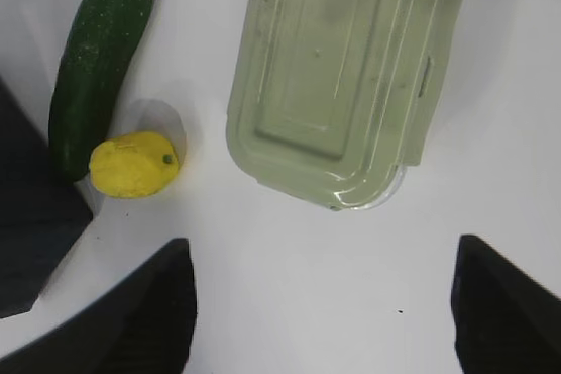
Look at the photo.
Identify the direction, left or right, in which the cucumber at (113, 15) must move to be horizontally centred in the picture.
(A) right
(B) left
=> (A) right
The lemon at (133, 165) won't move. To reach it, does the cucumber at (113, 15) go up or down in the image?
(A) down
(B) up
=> (A) down
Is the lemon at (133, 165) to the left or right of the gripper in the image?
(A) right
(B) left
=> (B) left
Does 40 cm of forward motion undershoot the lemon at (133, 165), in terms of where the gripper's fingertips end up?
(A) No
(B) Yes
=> (A) No
